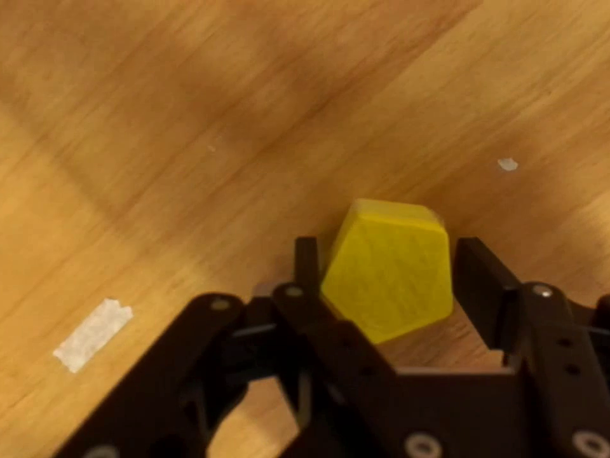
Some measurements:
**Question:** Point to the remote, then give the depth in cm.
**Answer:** I can't find the remote in this picture.

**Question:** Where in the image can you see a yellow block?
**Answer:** (394, 279)

